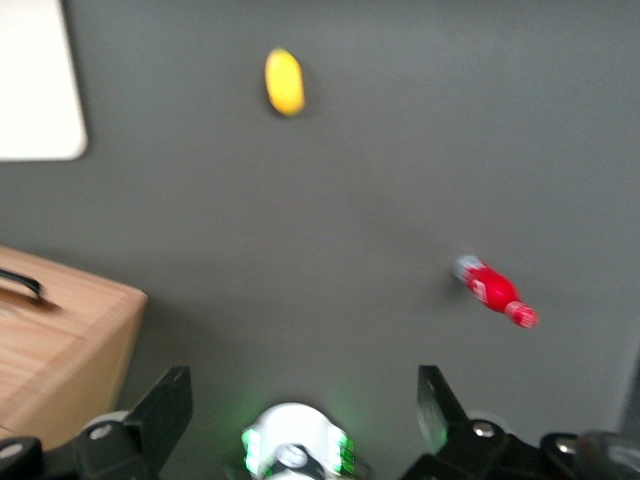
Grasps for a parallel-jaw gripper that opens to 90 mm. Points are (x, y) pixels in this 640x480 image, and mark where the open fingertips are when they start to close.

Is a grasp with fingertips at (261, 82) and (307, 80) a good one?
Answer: Yes

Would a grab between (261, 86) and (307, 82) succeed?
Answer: Yes

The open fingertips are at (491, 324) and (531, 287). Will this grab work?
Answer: Yes

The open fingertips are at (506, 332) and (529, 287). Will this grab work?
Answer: Yes

